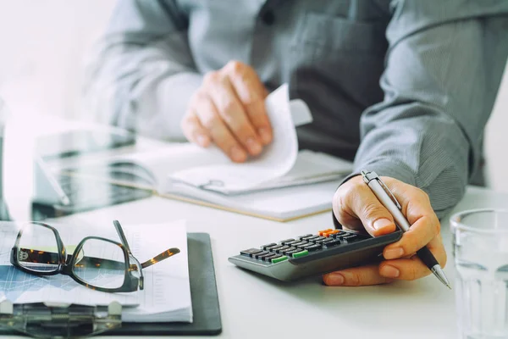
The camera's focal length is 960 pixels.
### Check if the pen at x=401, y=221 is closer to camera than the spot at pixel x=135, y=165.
Yes.

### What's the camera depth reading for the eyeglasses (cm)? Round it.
87 cm.

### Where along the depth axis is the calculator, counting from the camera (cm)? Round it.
85 cm.

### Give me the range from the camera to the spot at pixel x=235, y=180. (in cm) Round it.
122 cm.

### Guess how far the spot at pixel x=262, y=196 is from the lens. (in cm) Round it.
118 cm.

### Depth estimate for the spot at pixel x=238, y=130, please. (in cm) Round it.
130 cm.

